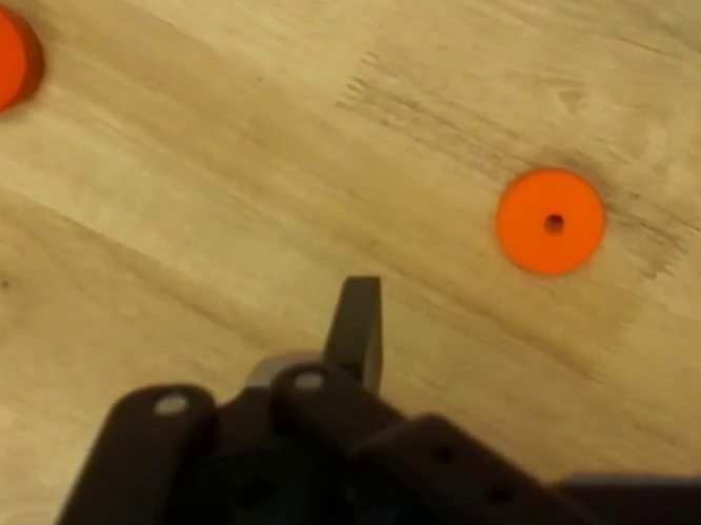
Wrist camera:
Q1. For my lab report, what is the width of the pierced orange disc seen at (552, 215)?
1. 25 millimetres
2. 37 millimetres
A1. 2

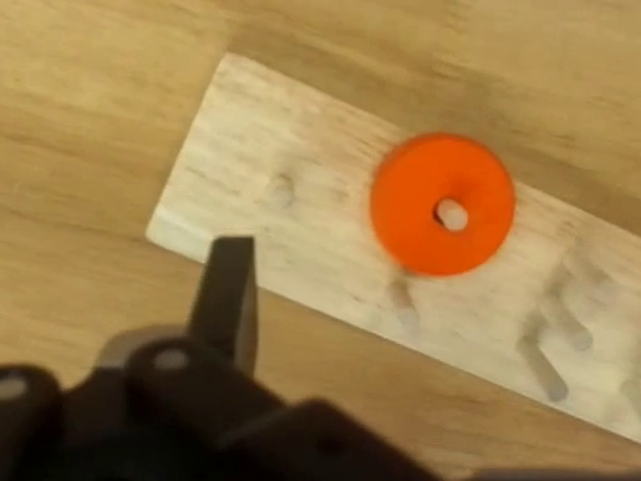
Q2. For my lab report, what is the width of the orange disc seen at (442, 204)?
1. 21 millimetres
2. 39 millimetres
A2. 2

